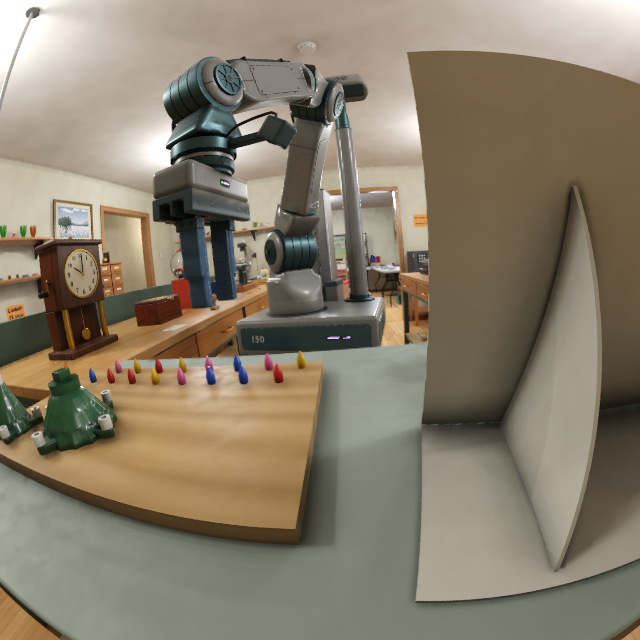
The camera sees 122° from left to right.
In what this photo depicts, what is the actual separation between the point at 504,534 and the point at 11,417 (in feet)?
1.701

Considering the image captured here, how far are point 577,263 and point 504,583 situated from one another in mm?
177

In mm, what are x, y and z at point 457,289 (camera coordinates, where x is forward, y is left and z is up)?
(169, -83, 18)

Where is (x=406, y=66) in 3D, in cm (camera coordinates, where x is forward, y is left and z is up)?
(154.7, -61.4, 180.0)

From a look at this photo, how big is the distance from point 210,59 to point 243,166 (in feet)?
12.926

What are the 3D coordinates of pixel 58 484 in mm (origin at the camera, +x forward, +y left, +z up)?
(173, 240, -151)

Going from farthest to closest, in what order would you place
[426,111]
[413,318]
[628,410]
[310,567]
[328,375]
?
[413,318] > [328,375] > [628,410] > [310,567] > [426,111]

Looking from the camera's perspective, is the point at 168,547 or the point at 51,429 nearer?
the point at 168,547

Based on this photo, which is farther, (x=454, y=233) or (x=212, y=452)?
(x=212, y=452)

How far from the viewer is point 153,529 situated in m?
0.162

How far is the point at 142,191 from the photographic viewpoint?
3.679 m

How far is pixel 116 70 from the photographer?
109.0cm

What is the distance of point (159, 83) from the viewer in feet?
4.589

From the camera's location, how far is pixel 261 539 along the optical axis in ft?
0.520

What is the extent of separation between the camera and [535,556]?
106 mm

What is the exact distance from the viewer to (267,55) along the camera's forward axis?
1373 mm

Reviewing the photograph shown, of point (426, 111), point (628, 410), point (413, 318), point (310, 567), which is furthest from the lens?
point (413, 318)

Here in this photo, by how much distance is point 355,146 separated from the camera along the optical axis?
10.705ft

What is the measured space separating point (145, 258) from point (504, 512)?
4821 millimetres

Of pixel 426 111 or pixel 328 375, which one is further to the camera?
pixel 328 375

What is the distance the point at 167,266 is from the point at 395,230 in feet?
19.031

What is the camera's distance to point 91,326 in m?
0.835

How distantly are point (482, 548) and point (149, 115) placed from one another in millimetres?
2851
